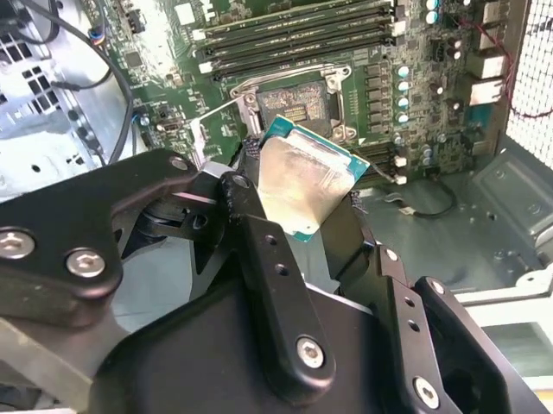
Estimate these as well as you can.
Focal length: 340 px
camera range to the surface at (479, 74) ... 0.257 meters.
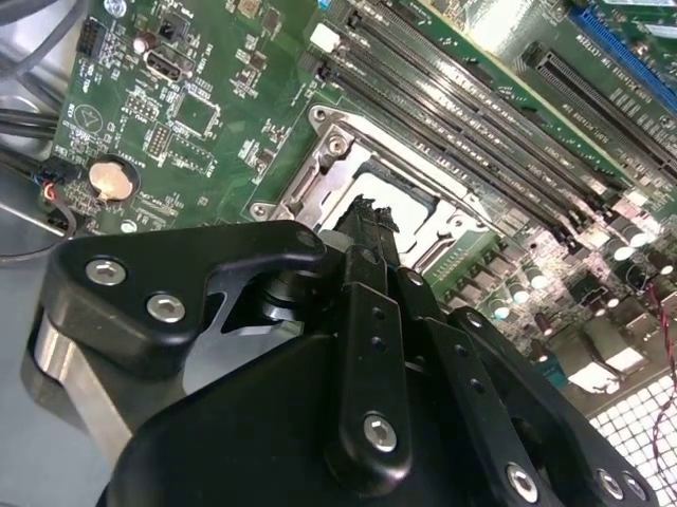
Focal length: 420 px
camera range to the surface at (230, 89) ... 0.175 meters.
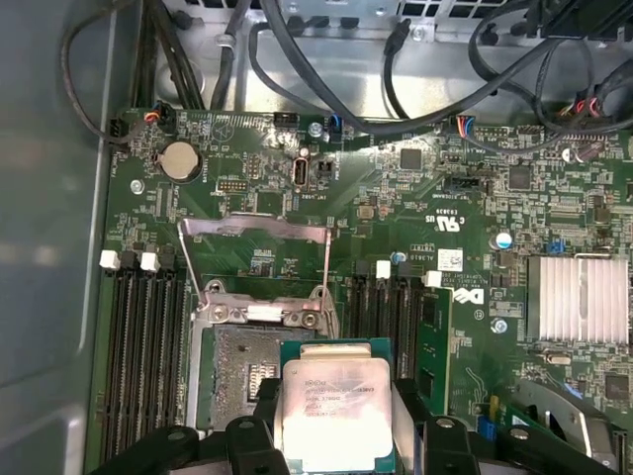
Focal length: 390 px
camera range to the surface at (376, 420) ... 0.154 meters.
